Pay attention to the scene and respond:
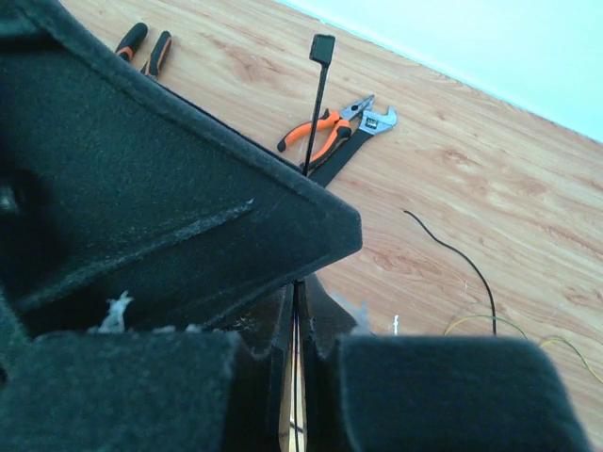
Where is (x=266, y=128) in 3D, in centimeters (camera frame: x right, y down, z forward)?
(-4.2, -12.4, 47.7)

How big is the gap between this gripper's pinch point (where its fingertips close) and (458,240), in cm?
36.8

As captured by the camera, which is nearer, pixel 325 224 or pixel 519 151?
pixel 325 224

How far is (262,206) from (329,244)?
2.3 centimetres

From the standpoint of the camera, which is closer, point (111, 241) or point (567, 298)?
point (111, 241)

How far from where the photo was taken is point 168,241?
2.96 inches

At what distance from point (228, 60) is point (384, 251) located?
341 millimetres

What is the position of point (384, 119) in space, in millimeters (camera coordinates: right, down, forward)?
(117, -143, 499)

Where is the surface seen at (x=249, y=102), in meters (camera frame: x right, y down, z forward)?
(-0.066, -0.163, 0.490)

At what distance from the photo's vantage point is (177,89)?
1.574ft

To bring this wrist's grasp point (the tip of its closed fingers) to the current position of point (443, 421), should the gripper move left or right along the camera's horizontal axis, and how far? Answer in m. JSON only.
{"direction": "right", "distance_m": 0.018}

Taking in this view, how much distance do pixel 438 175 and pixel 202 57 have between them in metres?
0.364

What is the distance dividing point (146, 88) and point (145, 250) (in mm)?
31

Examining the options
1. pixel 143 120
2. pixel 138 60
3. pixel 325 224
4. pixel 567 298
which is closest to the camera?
pixel 143 120

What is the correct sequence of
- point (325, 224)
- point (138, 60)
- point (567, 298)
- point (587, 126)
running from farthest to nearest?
point (587, 126) → point (138, 60) → point (567, 298) → point (325, 224)

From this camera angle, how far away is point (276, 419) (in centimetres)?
6.2

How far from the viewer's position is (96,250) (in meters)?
0.072

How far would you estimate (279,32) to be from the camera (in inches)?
21.79

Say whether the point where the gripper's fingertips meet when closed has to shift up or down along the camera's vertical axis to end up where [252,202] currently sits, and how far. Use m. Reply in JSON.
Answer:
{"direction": "up", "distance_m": 0.024}

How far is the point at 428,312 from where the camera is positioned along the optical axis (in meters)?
0.410

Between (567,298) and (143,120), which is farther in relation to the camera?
(567,298)

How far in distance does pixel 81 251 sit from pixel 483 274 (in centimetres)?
45.9

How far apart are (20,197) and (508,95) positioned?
2.215 ft

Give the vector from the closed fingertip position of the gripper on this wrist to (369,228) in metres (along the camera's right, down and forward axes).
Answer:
(0.092, -0.014, 0.292)

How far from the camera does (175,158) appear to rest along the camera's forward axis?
7.3 cm

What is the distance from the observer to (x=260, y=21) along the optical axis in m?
0.556

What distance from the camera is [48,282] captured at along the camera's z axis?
0.065 meters
